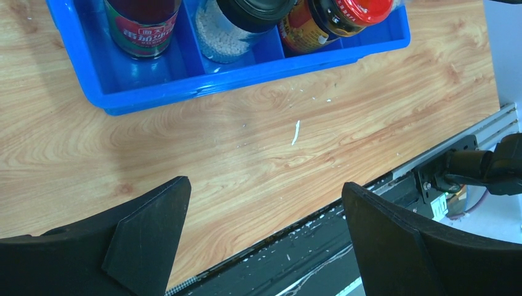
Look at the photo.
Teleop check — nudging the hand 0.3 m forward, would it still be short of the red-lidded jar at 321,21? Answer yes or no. No
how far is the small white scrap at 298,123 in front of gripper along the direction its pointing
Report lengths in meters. 0.170 m
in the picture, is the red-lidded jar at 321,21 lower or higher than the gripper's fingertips Higher
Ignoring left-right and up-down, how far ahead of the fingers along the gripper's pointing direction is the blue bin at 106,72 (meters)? 0.130 m
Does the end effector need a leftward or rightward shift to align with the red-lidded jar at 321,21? Right
